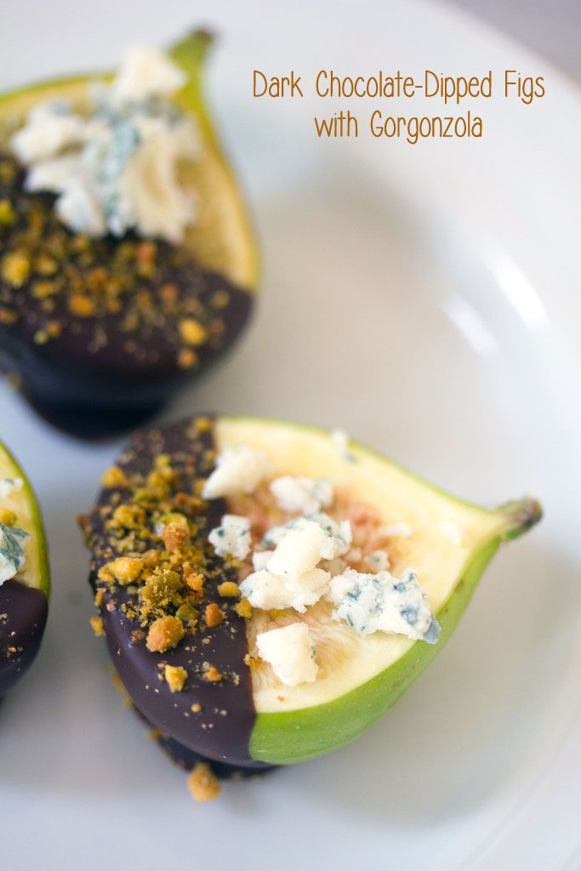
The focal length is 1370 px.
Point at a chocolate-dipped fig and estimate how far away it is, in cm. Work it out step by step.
Location: (276, 584)
Opposite edges: (98, 599), (537, 518)
Size in the image = √((537 - 98)² + (599 - 518)²) = 446 px
True size ≈ 5.3 cm
Depth = focal length × true size / size in the image = 1370 × 5.3 / 446 = 16.3 cm
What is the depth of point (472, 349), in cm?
21.3
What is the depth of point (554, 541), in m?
0.193
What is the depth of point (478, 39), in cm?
21.4
